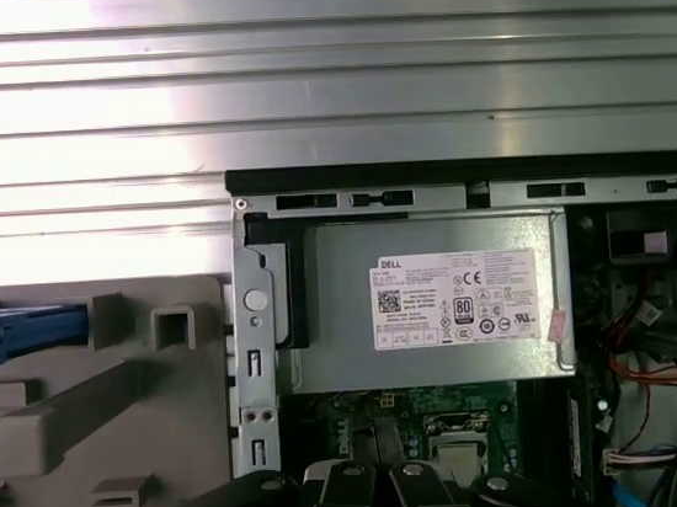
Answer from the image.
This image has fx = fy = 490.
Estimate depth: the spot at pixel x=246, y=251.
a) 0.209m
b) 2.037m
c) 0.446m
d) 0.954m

a

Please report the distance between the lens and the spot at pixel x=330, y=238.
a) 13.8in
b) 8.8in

b

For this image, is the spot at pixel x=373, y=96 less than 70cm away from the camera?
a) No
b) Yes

b

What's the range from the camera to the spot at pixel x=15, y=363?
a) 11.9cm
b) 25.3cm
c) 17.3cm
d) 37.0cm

d

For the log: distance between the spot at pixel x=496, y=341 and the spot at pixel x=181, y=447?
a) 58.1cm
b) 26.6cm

b

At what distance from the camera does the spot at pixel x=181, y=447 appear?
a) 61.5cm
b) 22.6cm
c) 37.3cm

c

